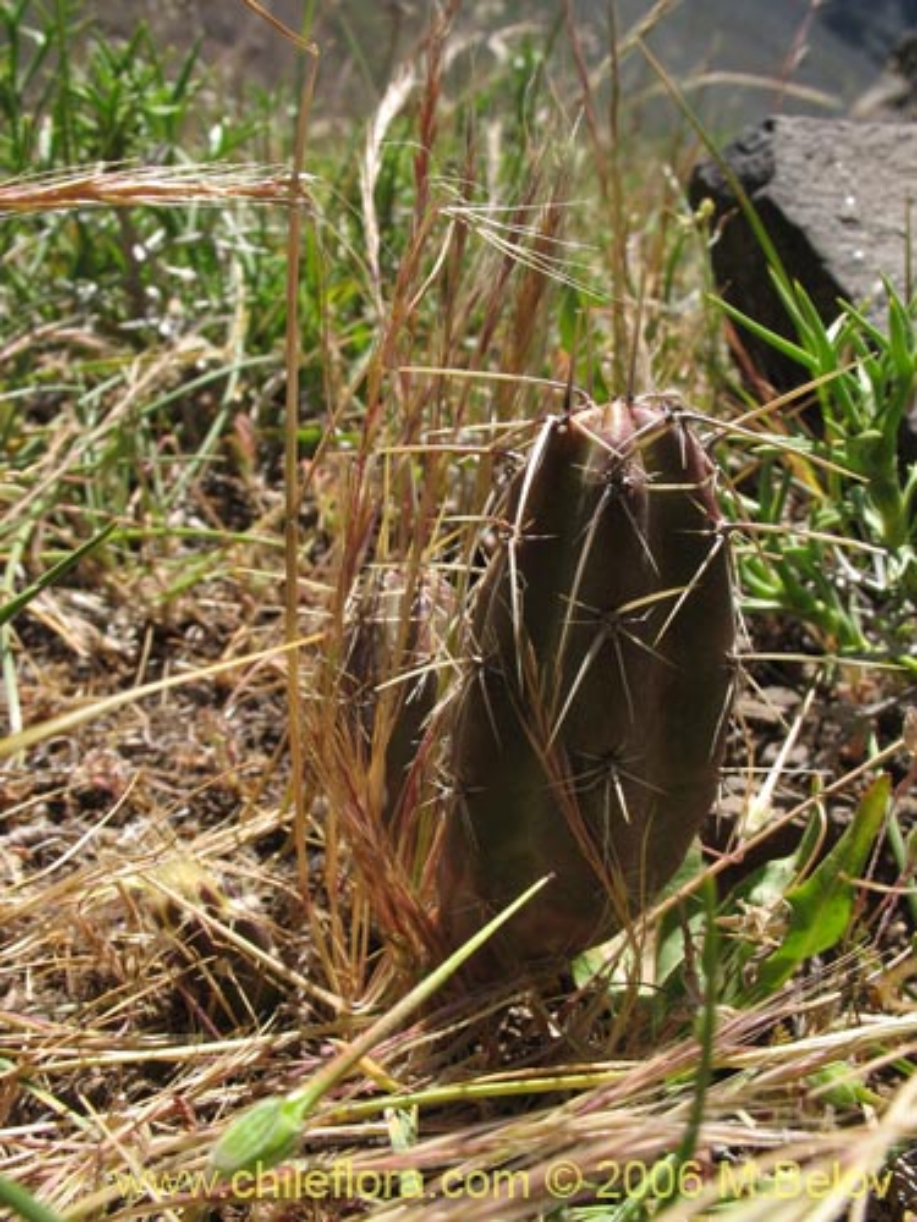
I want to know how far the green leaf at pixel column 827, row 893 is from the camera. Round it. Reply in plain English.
From the lens, the green leaf at pixel column 827, row 893 is about 15 inches away.
